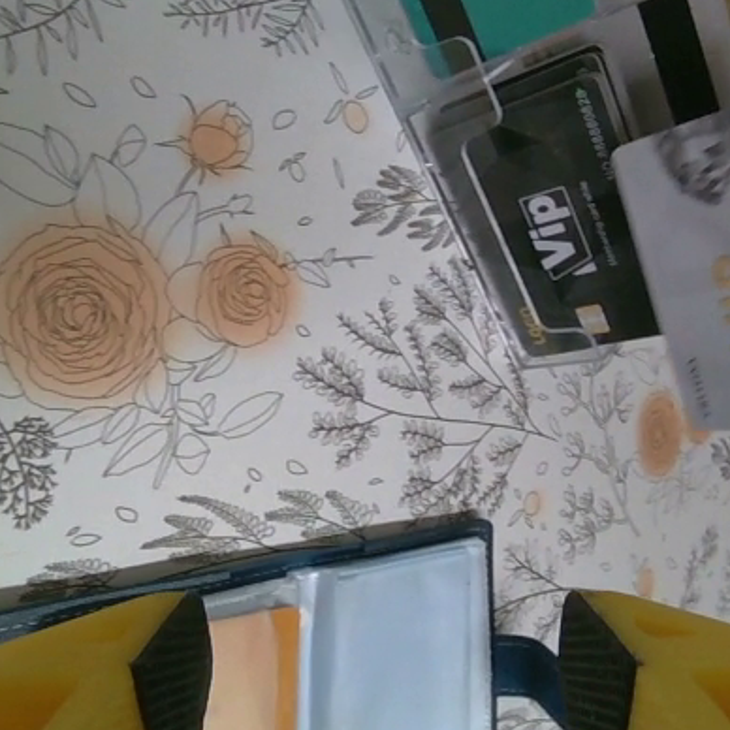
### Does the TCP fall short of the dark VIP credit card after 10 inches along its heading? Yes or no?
No.

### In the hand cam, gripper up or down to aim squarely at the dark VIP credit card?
Direction: up.

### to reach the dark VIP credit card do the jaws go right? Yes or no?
Yes.

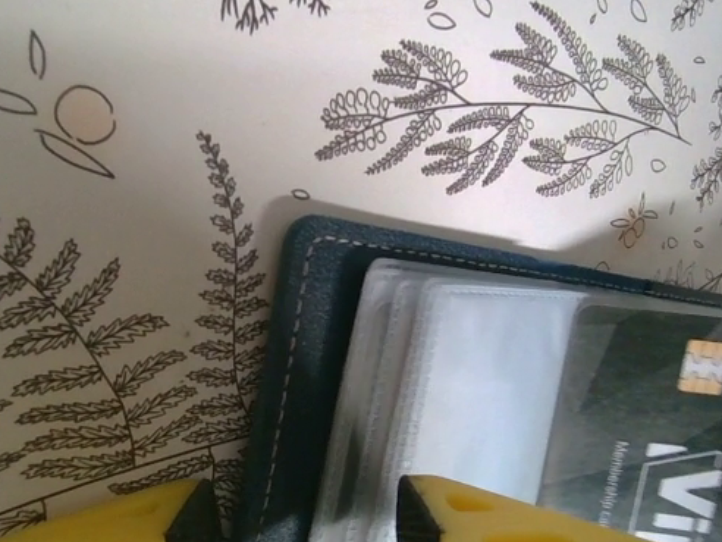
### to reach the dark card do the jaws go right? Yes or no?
Yes.

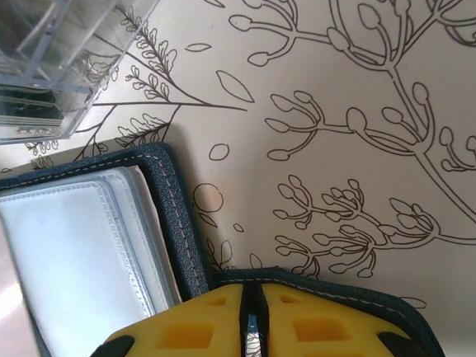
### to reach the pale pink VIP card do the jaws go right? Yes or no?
No.

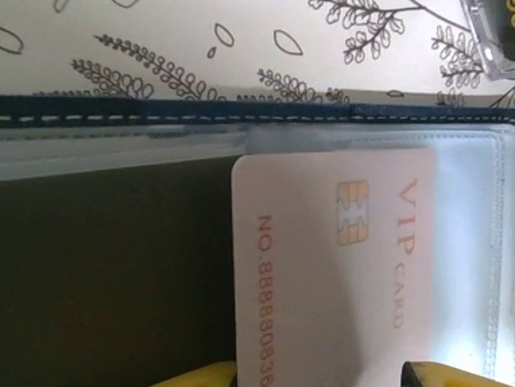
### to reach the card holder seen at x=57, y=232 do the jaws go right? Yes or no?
No.

